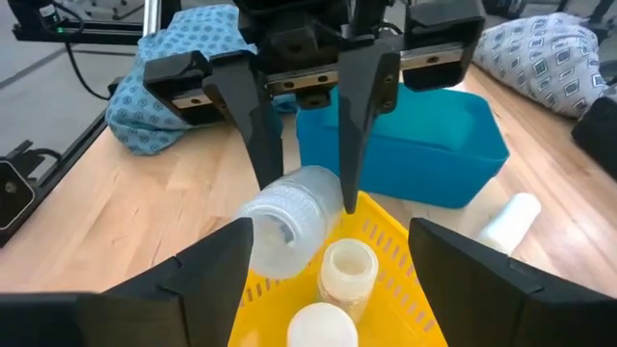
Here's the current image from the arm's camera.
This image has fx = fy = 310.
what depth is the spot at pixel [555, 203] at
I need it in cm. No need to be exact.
Roughly 31 cm
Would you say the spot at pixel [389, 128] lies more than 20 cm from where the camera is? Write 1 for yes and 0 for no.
1
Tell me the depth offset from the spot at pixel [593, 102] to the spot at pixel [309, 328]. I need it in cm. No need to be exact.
Roughly -24 cm
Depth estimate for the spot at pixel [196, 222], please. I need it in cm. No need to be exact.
Roughly 27 cm
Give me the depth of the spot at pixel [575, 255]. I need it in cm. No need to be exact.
Roughly 27 cm
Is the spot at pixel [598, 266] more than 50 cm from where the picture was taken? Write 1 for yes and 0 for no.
0
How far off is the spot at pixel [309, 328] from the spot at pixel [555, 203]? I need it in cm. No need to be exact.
Roughly 30 cm
